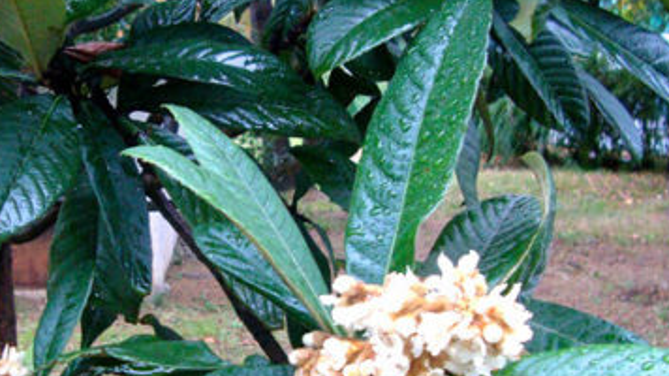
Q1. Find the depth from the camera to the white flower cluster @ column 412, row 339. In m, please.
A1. 0.914

